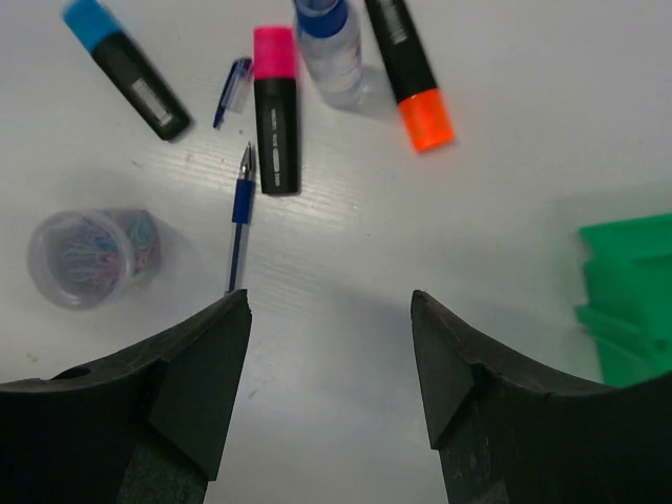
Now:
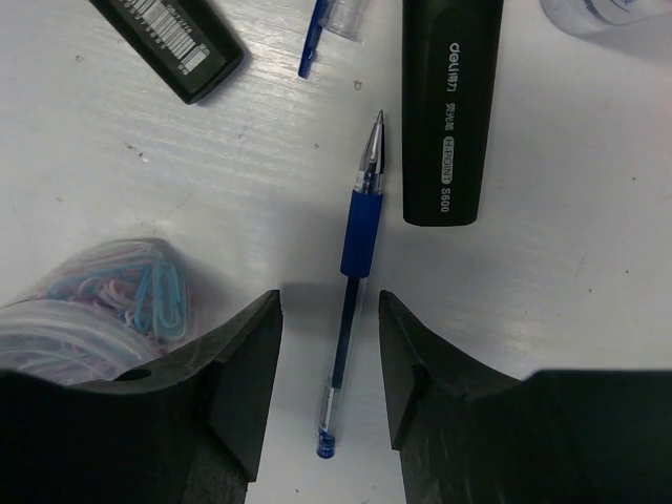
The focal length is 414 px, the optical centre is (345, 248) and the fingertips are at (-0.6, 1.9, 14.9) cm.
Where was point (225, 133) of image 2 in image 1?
[180, 158]
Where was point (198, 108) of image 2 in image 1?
[168, 144]
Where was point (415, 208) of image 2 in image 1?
[264, 184]
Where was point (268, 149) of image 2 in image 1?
[200, 166]
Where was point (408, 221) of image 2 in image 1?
[264, 192]
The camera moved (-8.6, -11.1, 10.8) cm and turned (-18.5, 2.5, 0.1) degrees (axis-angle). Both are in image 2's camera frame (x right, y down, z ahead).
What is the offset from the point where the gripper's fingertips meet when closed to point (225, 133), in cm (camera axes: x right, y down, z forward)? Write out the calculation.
Same point in image 1: (180, 158)
Lens distortion: small
Without the rotation = (180, 158) rotated by (18.5, -2.5, -0.1) degrees = (133, -2)
Parallax in y = -2 − 133 = -135 px
Pixels from centre = -2 − 248 = -250 px
Depth = (focal length × move down − pixels from centre × move ahead) / parallax = (414 × (-11.1) − (-250) × 10.8) / (-135) = (-4595.4 − (-2700)) / (-135) = -1895.4 / (-135) = 14.0 cm
Right of the camera = (x − centre x) × depth / focal length = (225 − 345) × 14.0 / 414 = -4.1 cm
Down from the camera = (y − centre y) × depth / focal length = (133 − 248) × 14.0 / 414 = -3.9 cm
From the fingertips = (right, down, depth) − fingertips = (-4.1, -3.9, 14.0) − (-0.6, 1.9, 14.9) = (-3.5, -5.8, -0.9) cm
Between the fingers? no
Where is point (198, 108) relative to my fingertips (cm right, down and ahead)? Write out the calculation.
Same point in image 1: (168, 144)
Lens distortion: small
Without the rotation = (168, 144) rotated by (18.5, -2.5, -0.1) degrees = (116, -21)
Parallax in y = -21 − 108 = -129 px
Pixels from centre = -21 − 248 = -269 px
Depth = (focal length × move down − pixels from centre × move ahead) / parallax = (414 × (-11.1) − (-269) × 10.8) / (-129) = (-4595.4 − (-2905.2)) / (-129) = -1690.2 / (-129) = 13.1 cm
Right of the camera = (x − centre x) × depth / focal length = (198 − 345) × 13.1 / 414 = -4.7 cm
Down from the camera = (y − centre y) × depth / focal length = (108 − 248) × 13.1 / 414 = -4.4 cm
From the fingertips = (right, down, depth) − fingertips = (-4.7, -4.4, 13.1) − (-0.6, 1.9, 14.9) = (-4.1, -6.3, -1.8) cm
Between the fingers? no
